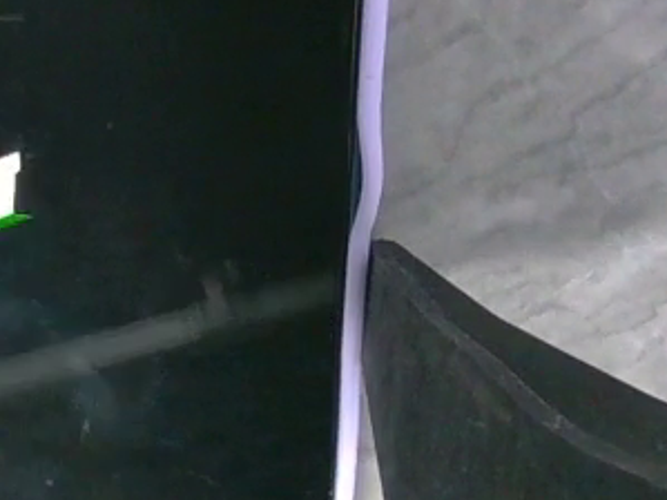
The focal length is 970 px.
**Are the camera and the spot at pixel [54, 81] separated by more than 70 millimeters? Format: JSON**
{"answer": true}

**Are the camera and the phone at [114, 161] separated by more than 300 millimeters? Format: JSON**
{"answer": false}

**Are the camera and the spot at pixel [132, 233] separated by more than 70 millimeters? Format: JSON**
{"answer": true}

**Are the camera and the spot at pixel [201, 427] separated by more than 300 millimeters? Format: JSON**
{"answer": false}

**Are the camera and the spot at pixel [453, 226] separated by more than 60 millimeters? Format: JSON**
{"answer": true}

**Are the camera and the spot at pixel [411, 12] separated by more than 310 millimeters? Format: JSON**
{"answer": false}

